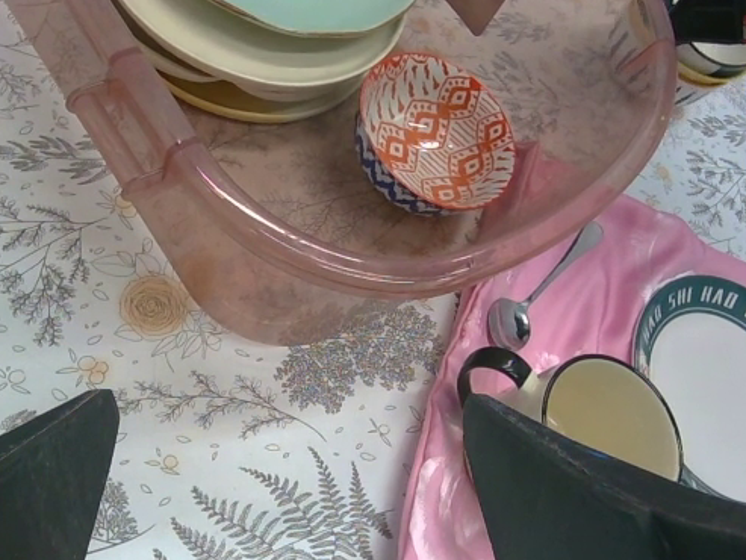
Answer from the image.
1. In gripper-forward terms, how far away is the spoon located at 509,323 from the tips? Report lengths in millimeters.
About 182 millimeters
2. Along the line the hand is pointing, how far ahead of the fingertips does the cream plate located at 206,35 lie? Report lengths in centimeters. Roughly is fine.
About 28 centimeters
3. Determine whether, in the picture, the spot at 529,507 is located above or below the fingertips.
Below
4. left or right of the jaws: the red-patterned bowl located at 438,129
Right
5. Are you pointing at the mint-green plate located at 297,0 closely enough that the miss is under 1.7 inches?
Yep
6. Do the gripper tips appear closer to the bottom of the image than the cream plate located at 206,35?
Yep
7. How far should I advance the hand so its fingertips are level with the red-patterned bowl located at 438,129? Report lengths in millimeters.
About 313 millimeters
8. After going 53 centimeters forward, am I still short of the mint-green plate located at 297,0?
Nope
